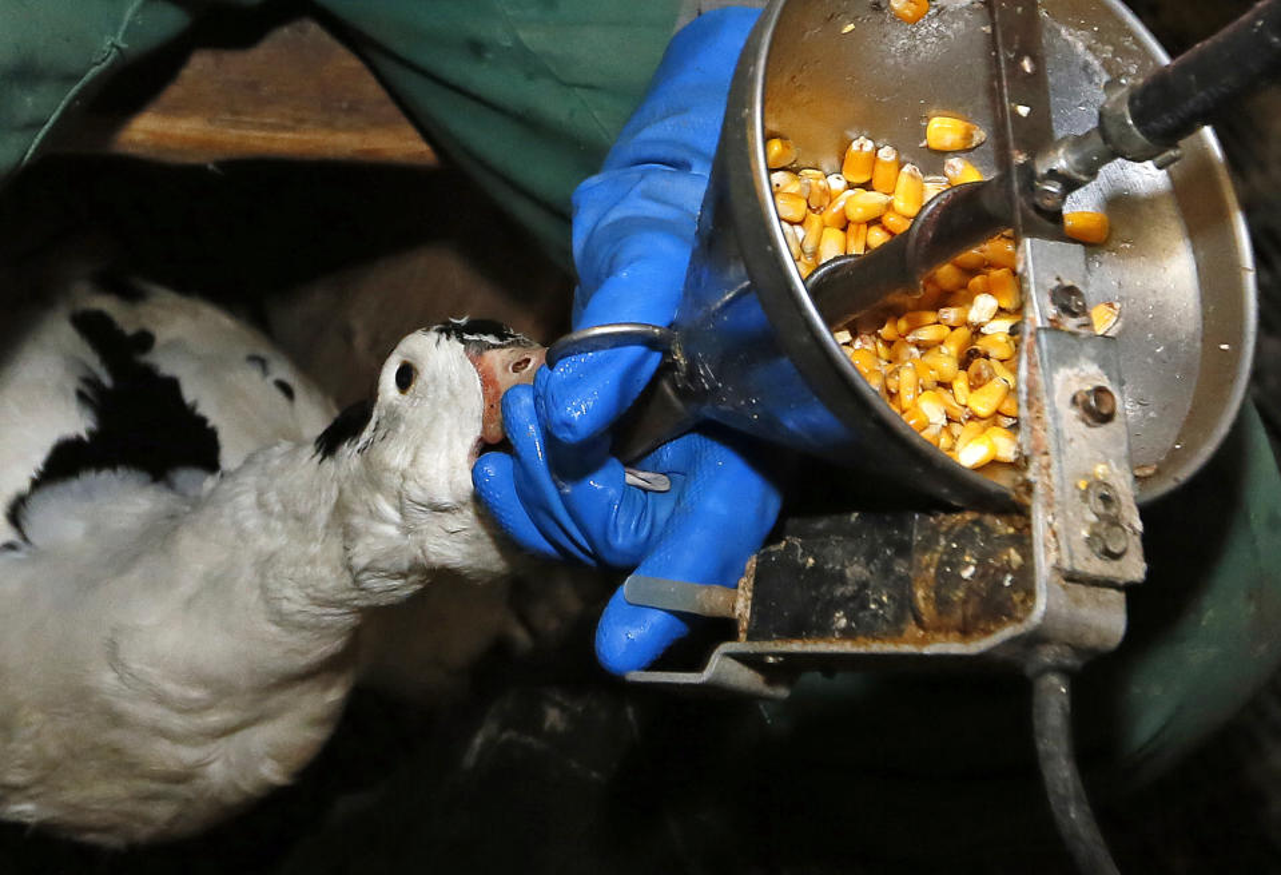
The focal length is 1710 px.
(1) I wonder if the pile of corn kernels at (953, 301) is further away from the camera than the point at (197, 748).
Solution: no
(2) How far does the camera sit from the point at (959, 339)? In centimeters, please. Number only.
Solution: 57.0
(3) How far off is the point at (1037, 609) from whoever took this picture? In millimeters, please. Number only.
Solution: 447
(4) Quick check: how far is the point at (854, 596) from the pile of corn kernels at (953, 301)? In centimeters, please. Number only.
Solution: 12.5
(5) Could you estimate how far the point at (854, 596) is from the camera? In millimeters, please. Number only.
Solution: 519
